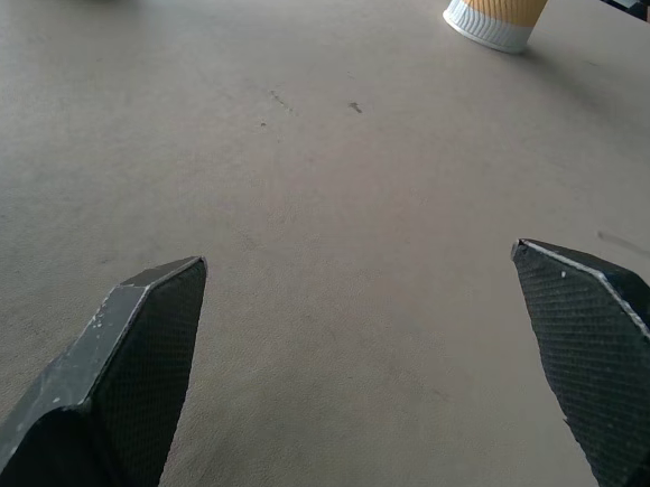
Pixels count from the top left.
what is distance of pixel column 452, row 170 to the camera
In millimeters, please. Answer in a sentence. From the viewpoint of this photo, pixel column 452, row 170 is 200 millimeters away.
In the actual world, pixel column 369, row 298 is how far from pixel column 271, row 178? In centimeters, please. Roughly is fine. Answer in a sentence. The straight-line distance between pixel column 369, row 298 and pixel column 271, row 178 is 6 centimeters.
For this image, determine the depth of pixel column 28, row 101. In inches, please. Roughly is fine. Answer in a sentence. Along the camera's viewing axis, pixel column 28, row 101 is 6 inches out.
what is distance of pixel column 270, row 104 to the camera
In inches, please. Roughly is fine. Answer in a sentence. From the lens, pixel column 270, row 104 is about 8 inches away.
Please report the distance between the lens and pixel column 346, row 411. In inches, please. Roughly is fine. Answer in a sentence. The camera sees pixel column 346, row 411 at a depth of 4 inches.
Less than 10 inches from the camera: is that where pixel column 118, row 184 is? Yes
